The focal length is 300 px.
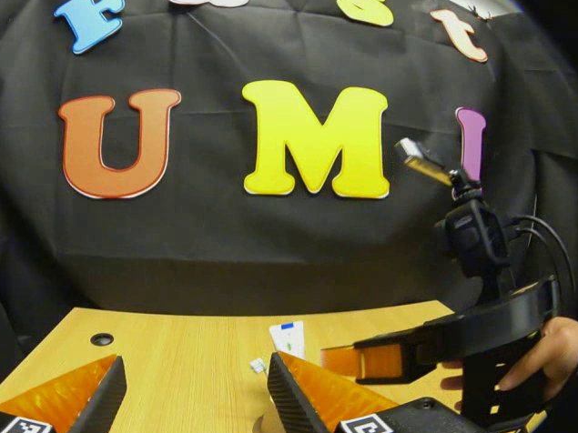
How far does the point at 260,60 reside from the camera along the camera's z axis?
60.0cm

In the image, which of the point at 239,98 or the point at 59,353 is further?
the point at 239,98

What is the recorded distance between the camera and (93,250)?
0.557 m

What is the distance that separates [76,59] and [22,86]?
15.9cm

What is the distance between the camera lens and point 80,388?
8.0 centimetres

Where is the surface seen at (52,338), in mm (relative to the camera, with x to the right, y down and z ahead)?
(-488, 300, 416)

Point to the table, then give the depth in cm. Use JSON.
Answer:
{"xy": [177, 362], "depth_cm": 46.3}

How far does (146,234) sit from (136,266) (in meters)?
0.096

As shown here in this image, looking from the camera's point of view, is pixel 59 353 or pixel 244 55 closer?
pixel 59 353

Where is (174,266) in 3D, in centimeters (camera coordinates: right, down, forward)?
(-26.0, 13.2, 61.9)

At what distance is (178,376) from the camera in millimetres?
423

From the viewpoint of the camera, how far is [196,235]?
0.618 metres

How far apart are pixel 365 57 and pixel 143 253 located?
2.598 feet

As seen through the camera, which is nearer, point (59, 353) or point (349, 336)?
point (59, 353)

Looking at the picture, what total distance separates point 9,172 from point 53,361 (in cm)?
50.6

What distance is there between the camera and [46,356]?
0.355 meters

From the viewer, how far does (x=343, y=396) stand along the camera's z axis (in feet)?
0.320

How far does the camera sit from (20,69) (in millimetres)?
400
